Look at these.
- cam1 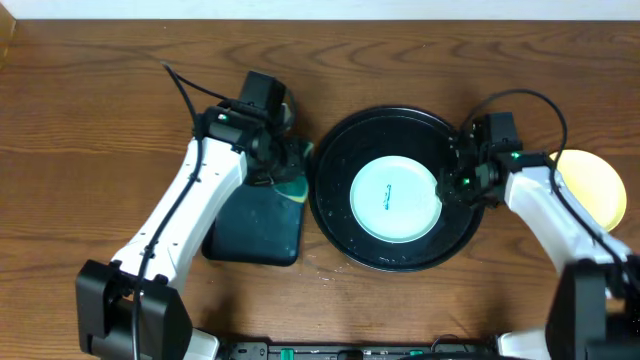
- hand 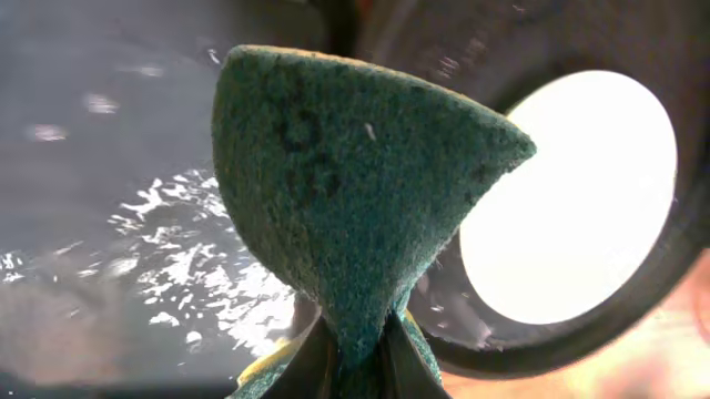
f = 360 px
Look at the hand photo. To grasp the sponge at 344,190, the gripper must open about 6.3 centimetres.
